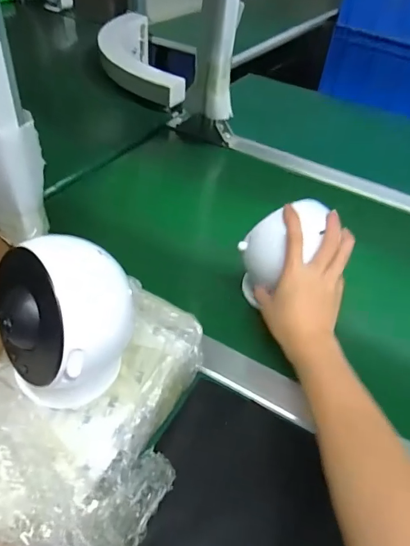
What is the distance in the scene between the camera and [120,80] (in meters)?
0.874

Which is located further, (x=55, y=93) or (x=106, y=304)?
(x=55, y=93)

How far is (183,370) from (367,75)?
1934 mm

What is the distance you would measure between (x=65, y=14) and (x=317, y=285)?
57.23 inches

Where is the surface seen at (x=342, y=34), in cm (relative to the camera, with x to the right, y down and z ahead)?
(58.0, -100.9, 181.4)

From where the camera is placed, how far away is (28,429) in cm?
28.4

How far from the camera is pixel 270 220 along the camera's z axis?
16.97 inches

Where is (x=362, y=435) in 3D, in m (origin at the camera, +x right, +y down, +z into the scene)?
(0.106, 0.110, 0.281)

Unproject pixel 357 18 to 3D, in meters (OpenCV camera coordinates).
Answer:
(0.619, -1.032, 1.745)

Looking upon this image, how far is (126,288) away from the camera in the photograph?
29.8 cm

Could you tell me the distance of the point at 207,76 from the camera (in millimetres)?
714

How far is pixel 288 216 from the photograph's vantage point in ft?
1.370

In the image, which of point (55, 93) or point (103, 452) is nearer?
point (103, 452)

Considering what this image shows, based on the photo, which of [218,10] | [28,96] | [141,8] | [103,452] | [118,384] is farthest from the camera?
[141,8]

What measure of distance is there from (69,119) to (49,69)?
0.375ft

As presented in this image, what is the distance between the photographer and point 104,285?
0.282 meters

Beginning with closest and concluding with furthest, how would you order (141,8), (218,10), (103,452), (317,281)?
1. (103,452)
2. (317,281)
3. (218,10)
4. (141,8)

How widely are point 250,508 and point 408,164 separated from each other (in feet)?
3.115

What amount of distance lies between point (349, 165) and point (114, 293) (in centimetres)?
100.6

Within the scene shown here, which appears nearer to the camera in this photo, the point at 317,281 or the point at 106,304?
the point at 106,304

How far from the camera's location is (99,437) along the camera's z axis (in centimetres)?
31.7

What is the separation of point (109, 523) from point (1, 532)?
65mm

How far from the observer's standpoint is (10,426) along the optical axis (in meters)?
0.284
